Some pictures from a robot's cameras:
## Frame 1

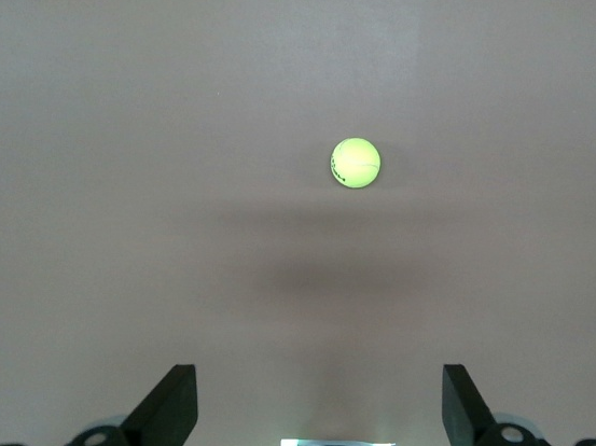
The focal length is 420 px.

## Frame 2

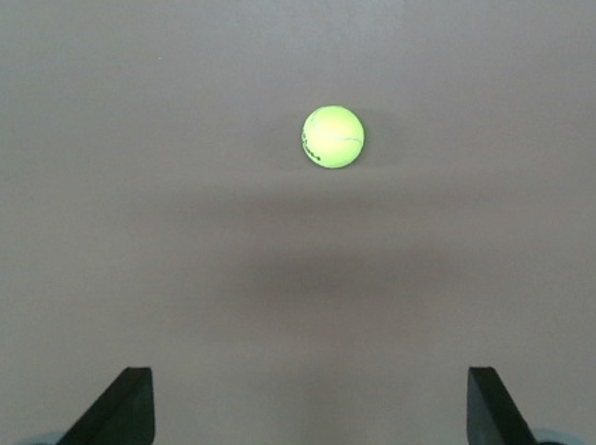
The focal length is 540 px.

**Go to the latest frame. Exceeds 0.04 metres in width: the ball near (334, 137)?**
yes

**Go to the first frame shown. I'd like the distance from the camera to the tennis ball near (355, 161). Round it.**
0.53 metres

